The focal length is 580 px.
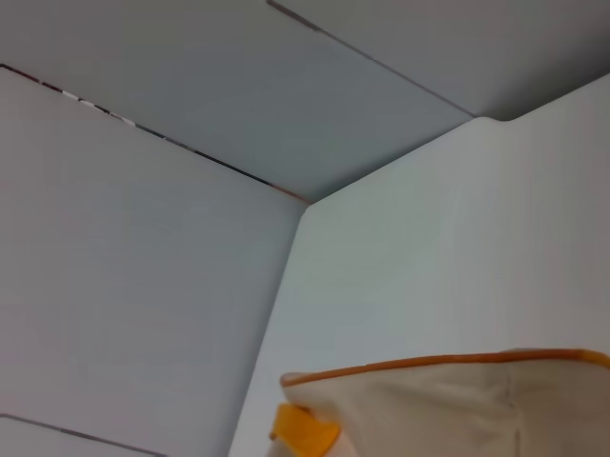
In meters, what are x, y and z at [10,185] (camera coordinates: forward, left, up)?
(0.762, 0.393, 0.059)

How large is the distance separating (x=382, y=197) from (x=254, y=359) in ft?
1.101

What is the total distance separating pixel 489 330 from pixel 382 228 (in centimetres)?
24.3

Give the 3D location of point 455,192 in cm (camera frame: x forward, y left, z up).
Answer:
(55.9, -13.9, 3.6)

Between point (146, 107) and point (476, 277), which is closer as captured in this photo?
point (476, 277)

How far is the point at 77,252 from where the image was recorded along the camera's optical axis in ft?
2.572

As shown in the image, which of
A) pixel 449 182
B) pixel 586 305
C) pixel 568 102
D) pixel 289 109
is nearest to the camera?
pixel 586 305

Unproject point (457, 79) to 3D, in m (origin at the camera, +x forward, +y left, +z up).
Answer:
(0.558, -0.141, 0.145)

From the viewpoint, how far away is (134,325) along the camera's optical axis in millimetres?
800

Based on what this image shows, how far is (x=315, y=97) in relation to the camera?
2.149ft

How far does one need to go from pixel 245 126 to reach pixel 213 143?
88 mm

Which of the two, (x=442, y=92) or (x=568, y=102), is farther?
(x=442, y=92)

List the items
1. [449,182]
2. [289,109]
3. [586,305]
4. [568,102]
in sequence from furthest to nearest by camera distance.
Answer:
[289,109]
[449,182]
[568,102]
[586,305]

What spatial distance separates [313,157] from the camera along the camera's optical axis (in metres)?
0.788

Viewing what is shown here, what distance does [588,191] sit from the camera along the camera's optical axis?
1.377 feet

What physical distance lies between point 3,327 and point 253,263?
0.346m

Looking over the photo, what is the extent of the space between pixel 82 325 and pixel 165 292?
0.116 metres

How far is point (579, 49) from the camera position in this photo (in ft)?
1.592

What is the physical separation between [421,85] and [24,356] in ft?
1.906

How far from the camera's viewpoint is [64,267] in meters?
0.774

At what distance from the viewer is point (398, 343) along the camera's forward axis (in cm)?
53.9

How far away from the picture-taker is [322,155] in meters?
0.778

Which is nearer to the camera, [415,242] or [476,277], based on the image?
[476,277]
